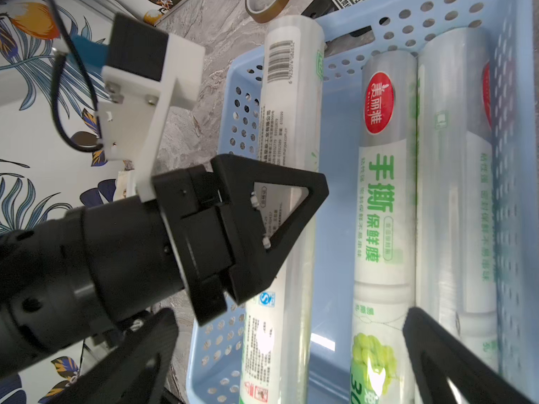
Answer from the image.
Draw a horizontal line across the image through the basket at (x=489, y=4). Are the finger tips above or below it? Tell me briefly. In the image, the finger tips are below the basket at (x=489, y=4).
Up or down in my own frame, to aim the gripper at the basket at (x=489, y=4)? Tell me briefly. Shift up.
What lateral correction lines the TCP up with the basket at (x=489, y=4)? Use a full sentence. The TCP must translate sideways to align with the basket at (x=489, y=4), by 0.136 meters right.
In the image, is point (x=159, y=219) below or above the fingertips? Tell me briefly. In the image, point (x=159, y=219) is above the fingertips.
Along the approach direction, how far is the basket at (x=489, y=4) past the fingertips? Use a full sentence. Moving straight along its axis, the tool tip reaches the level of the basket at (x=489, y=4) after 0.143 meters.
